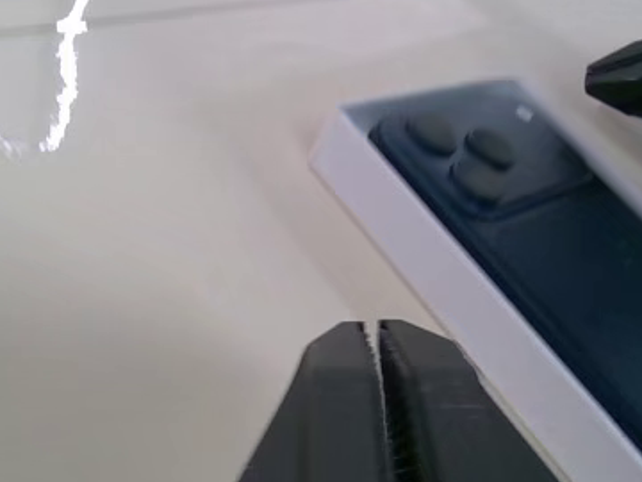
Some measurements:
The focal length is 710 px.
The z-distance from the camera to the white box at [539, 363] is 16 cm.
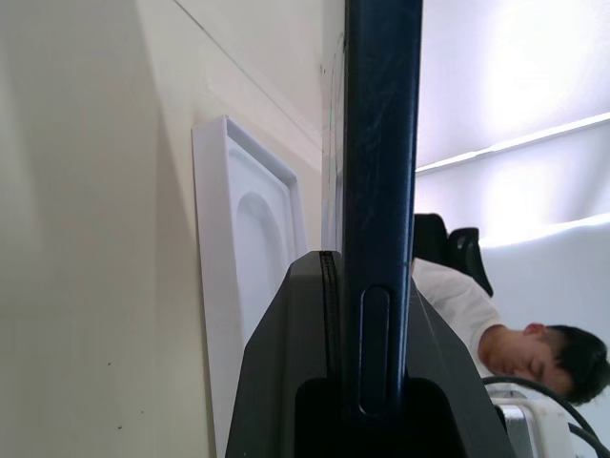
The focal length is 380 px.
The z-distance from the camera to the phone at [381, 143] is 6 cm.
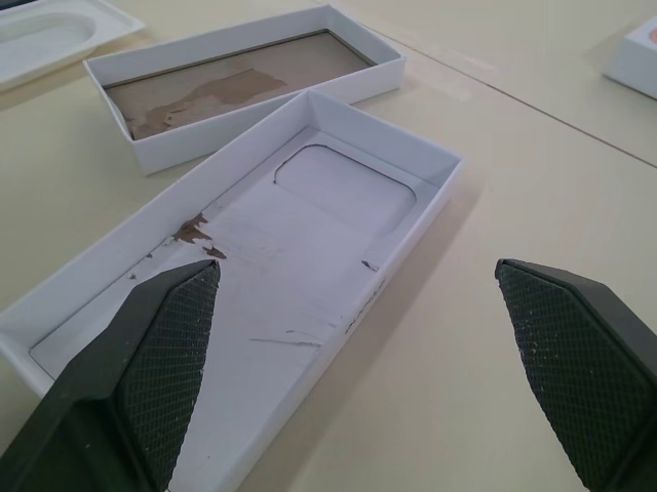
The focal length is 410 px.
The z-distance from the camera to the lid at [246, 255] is 22 cm.
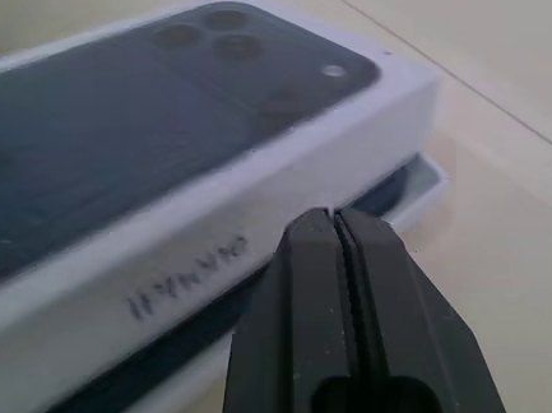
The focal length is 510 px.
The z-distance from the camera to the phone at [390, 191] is 16 cm.
